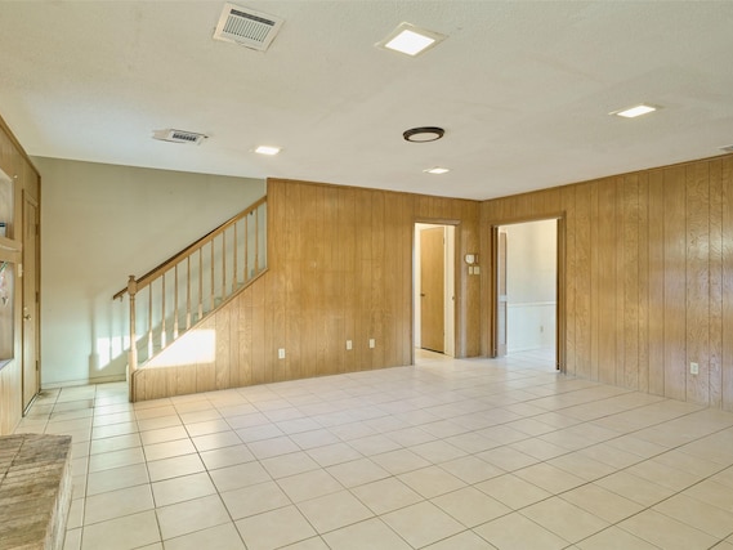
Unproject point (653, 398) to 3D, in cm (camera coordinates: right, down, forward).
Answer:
(303, 131, 477)

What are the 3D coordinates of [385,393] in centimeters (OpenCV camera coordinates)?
(21, 131, 495)

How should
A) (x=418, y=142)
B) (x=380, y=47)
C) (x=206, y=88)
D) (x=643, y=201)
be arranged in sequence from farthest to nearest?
(x=643, y=201) → (x=418, y=142) → (x=206, y=88) → (x=380, y=47)

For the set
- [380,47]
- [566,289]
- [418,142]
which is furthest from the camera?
[566,289]

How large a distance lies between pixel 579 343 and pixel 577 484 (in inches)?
126

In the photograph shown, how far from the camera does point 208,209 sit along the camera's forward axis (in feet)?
18.7

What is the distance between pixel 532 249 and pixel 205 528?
6.89 metres

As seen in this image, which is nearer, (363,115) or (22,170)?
(363,115)

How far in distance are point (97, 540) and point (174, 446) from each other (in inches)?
47.1

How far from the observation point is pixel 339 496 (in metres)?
2.68

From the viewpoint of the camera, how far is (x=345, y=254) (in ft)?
19.5

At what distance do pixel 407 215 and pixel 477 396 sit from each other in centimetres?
272

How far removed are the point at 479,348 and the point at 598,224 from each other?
265 centimetres

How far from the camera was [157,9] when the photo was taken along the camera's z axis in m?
1.92

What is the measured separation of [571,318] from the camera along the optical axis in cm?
578

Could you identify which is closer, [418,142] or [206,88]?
[206,88]

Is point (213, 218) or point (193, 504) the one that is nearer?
point (193, 504)

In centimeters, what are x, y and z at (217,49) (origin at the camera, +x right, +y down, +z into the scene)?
(-76, -114, 226)

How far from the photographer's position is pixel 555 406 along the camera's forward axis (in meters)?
4.48

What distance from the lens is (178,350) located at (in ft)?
15.8

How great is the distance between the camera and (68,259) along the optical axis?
5054mm

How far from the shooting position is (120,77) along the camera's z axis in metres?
2.59

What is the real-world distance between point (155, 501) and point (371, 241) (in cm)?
415
